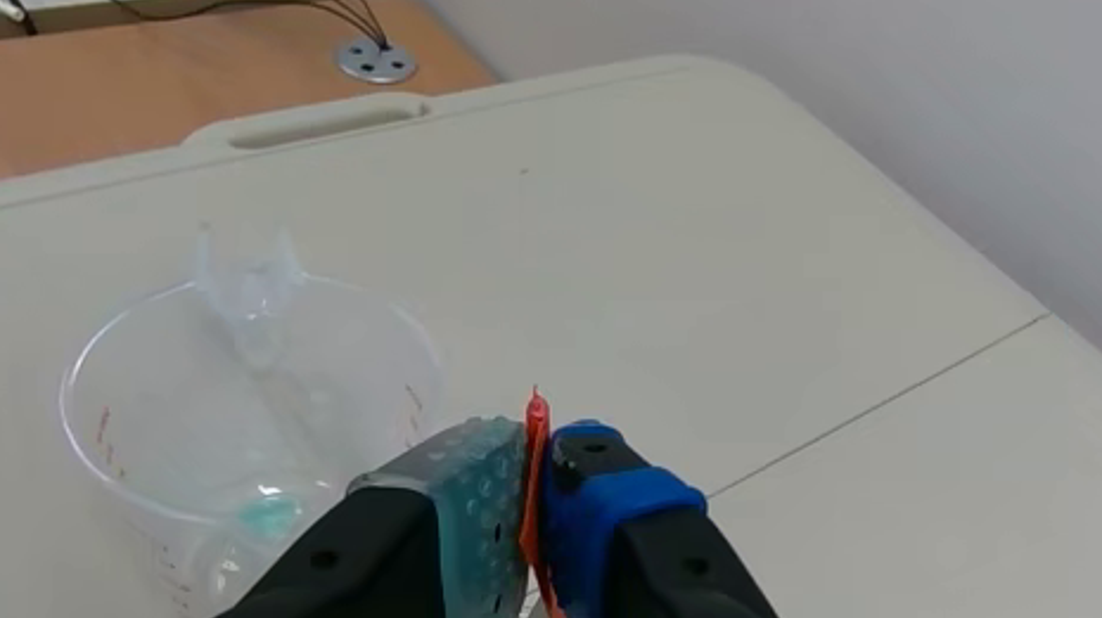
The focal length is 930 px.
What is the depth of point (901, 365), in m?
0.437
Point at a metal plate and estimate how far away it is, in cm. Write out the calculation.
Location: (363, 62)
Endpoints: (338, 52), (416, 71)
Size in pixels = sqrt((416 - 338)^2 + (71 - 52)^2) = 80 px
True size ≈ 7.7 cm
Depth = focal length * true size / size in pixels = 930 * 7.7 / 80 = 89.5 cm
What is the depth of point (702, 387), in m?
0.401
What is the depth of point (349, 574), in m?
0.085
